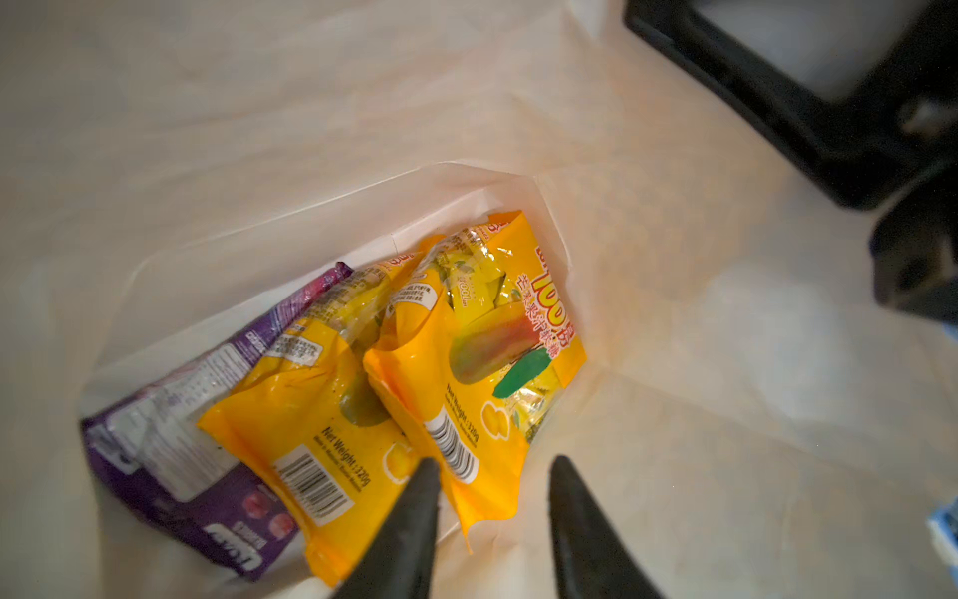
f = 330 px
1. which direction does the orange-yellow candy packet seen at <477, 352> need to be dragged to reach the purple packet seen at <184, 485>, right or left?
Left
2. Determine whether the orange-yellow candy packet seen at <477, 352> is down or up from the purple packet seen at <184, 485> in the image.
Up
